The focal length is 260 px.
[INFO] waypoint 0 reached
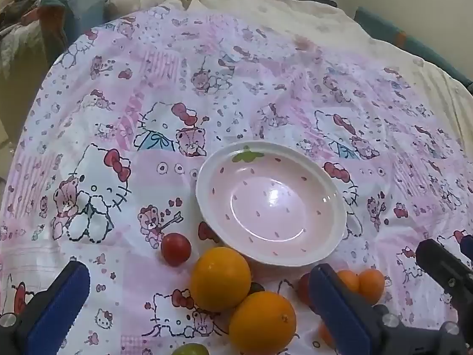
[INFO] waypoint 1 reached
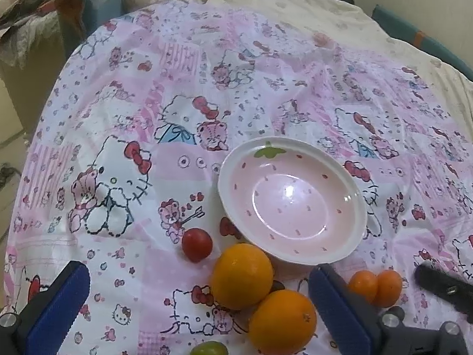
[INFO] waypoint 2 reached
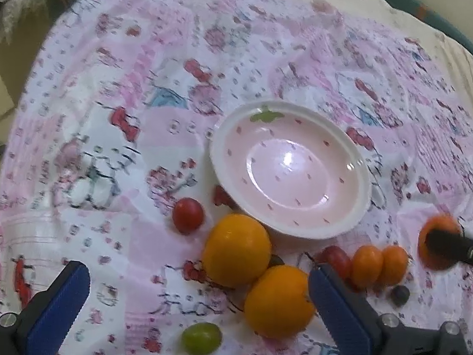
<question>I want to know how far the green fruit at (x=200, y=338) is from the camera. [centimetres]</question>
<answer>17.3 centimeters or so.</answer>
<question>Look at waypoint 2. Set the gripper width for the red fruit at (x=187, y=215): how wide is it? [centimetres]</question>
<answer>I'd say 3.1 centimeters.</answer>
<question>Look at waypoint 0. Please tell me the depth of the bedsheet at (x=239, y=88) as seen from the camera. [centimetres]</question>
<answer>Depth: 48.6 centimeters.</answer>
